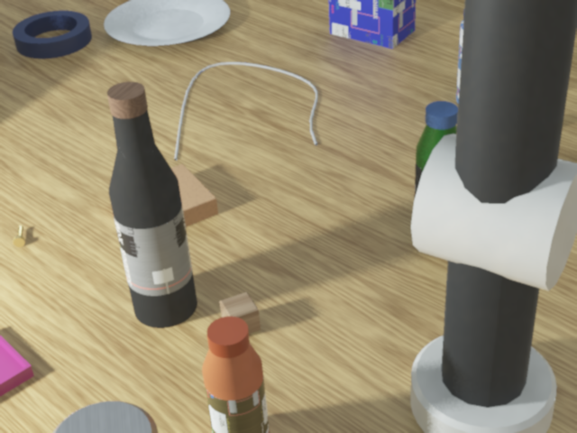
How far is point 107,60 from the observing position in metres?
1.286

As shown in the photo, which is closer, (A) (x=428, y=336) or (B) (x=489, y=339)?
(B) (x=489, y=339)

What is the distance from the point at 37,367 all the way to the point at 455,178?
42.4 centimetres

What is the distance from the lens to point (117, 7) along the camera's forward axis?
1.394 metres

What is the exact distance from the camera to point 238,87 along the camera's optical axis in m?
1.201

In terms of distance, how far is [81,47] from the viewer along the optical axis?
1.319 metres

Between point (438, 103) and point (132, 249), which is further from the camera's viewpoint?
point (438, 103)

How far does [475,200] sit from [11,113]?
0.768 metres

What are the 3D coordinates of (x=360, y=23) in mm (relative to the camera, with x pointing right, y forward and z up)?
(100, 1273, 267)

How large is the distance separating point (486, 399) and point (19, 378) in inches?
15.55

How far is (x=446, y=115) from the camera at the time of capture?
0.842 m

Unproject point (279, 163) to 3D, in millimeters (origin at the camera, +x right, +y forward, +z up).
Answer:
(-11, 1052, 60)

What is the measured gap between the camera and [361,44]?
1.281 metres

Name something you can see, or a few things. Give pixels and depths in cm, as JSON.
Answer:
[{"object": "plate", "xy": [165, 21], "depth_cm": 137.2}]

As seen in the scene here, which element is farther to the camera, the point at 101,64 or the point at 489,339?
the point at 101,64

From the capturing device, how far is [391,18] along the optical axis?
4.061 feet

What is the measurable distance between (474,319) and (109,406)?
0.859ft

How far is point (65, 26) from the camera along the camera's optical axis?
1.372 metres
